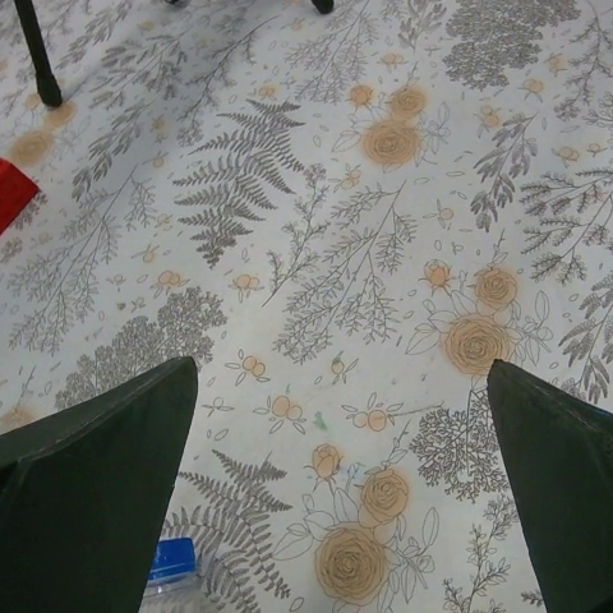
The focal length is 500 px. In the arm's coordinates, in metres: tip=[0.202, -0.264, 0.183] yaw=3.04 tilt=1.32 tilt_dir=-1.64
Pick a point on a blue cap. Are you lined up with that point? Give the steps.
Blue cap: at (174, 558)
Spot straight below the gripper: (378, 457)
Offset right in the picture ≈ -0.101 m
Offset up in the picture ≈ -0.054 m
Picture right, in the arm's axes = (cos(yaw), sin(yaw)) = (cos(3.04), sin(3.04)) = (-0.995, 0.101)
Picture up, in the arm's axes = (-sin(yaw), cos(yaw)) = (-0.101, -0.995)
Move = offset right × picture right + offset up × picture up = -0.101 × (-0.995, 0.101) + (-0.054) × (-0.101, -0.995) = (0.106, 0.044) m
Target = tip + move = (0.202, -0.264) + (0.106, 0.044) = (0.308, -0.220) m
Distance to move = √(0.106² + 0.044²) = 0.115 m
Lined up (within 0.02 m)? 0.115 ≥ 0.02, so no
